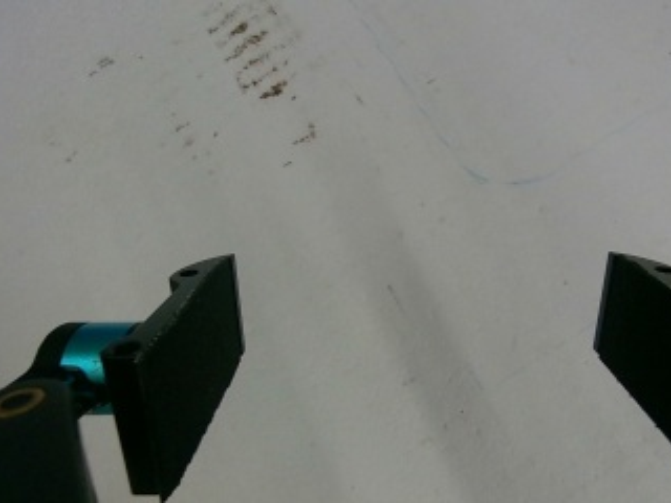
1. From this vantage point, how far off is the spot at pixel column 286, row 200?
approximately 240 mm
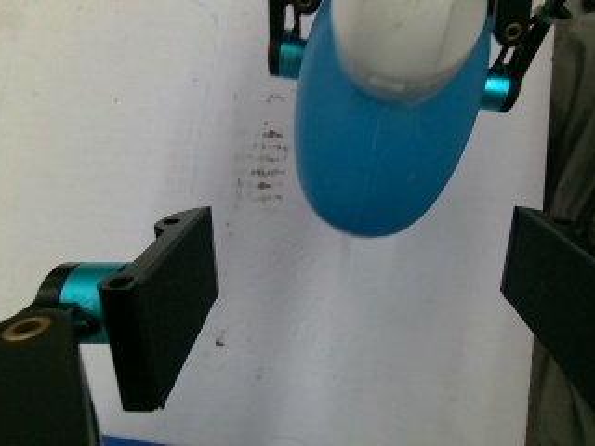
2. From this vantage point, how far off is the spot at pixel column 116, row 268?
approximately 83 mm
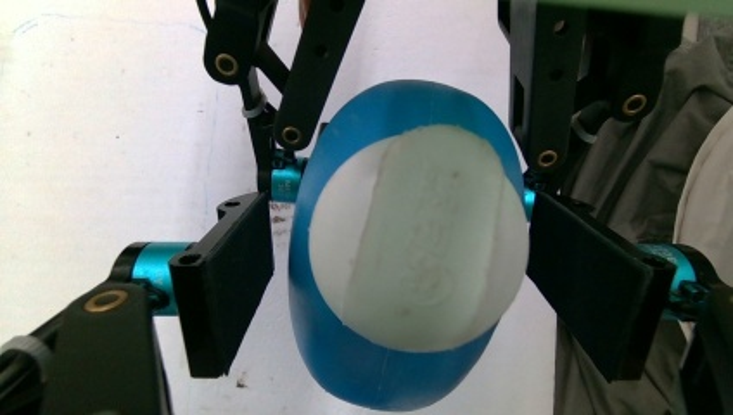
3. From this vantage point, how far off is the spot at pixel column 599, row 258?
approximately 78 mm
